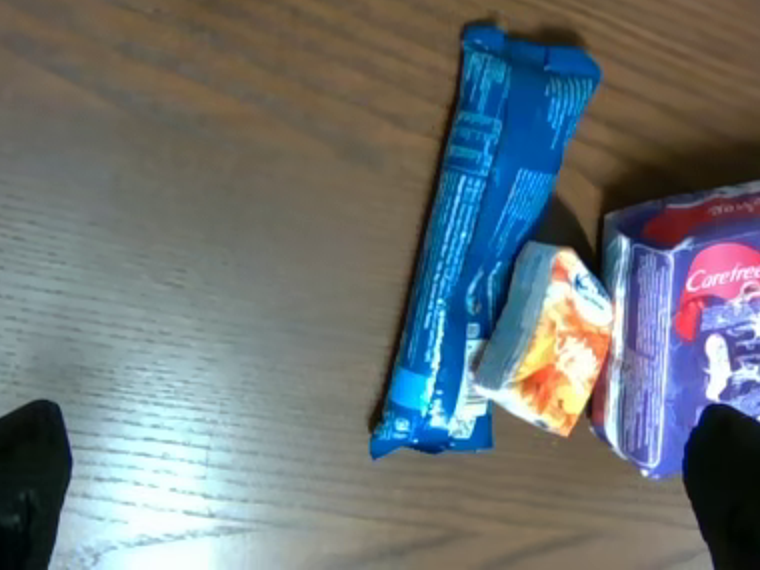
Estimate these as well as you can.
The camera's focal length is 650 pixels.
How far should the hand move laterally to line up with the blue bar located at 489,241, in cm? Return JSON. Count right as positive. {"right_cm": 5.0}
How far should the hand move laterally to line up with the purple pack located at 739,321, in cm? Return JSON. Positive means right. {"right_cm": 16.2}
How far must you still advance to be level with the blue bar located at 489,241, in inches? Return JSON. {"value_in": 6.9}
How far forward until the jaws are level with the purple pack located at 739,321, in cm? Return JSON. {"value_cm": 16.5}
